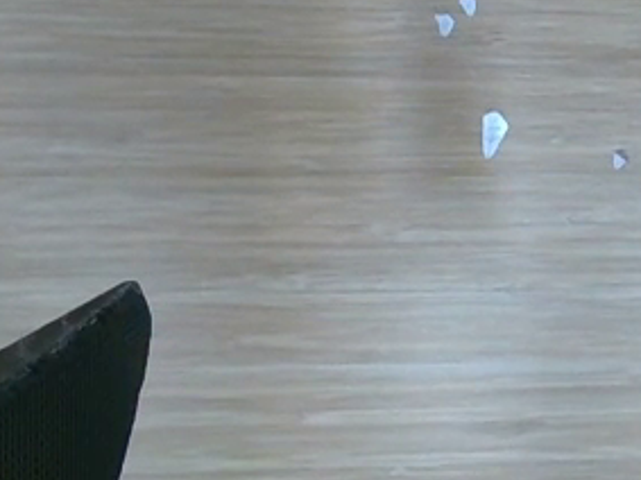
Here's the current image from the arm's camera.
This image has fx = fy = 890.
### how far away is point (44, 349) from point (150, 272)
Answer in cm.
20.2 cm

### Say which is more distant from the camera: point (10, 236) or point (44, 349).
point (10, 236)

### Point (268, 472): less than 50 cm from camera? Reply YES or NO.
YES

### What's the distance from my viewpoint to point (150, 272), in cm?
32.0 cm

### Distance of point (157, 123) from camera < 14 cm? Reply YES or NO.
NO

